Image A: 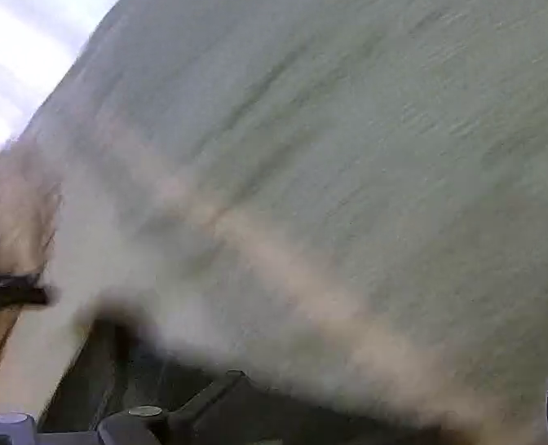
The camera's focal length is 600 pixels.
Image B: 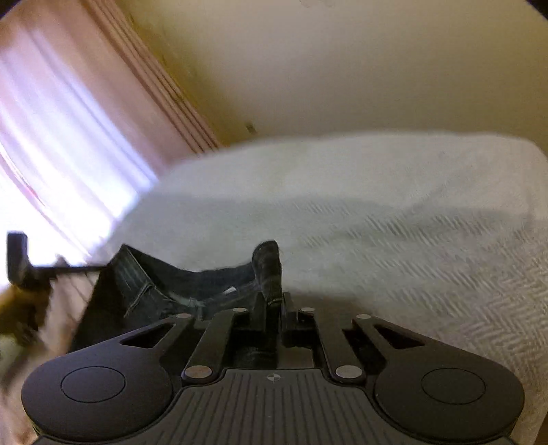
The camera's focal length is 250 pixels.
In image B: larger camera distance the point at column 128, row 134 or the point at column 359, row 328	point at column 128, row 134
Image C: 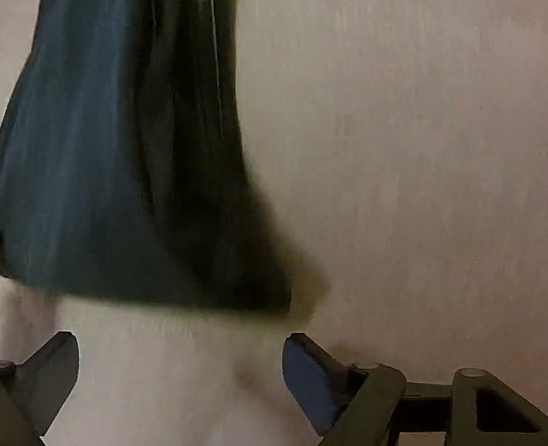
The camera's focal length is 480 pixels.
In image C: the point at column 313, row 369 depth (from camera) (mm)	105
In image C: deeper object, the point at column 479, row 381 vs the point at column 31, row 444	point at column 479, row 381
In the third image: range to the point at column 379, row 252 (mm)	151
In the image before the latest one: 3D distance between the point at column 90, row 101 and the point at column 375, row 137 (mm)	1756
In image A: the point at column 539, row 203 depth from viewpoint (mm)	254
